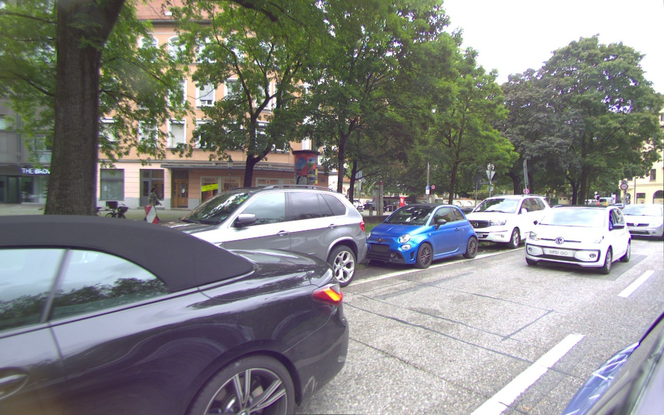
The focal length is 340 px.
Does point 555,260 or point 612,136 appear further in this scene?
point 612,136

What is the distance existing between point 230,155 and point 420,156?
524 inches

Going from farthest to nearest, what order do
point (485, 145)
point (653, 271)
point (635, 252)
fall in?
point (485, 145) > point (635, 252) > point (653, 271)

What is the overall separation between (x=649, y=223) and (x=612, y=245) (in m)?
9.76

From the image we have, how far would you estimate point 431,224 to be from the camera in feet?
26.6

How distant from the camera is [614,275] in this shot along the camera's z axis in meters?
7.10

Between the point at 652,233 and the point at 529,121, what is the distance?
794 inches

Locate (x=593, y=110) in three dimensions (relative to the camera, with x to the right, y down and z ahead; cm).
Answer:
(2668, -898, 3445)

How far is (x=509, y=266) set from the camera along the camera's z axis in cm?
807

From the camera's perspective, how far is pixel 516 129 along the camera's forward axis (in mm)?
30562

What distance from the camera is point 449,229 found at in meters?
8.54

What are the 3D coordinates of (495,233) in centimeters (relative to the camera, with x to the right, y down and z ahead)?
(555, 96, 1133)

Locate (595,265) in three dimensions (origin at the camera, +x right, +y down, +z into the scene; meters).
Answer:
(5.69, 1.27, 7.30)

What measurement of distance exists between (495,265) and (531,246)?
0.98 meters

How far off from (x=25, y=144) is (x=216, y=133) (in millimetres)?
9904

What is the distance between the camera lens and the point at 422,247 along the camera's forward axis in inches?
307

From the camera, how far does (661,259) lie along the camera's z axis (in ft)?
29.7

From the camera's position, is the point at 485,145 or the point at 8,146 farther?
the point at 8,146

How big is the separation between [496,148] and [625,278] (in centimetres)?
1443

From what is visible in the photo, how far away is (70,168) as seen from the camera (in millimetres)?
8247

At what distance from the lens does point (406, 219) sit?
8.81 metres

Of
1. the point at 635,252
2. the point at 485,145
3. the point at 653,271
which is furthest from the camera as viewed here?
the point at 485,145

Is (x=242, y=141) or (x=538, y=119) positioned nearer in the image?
(x=242, y=141)
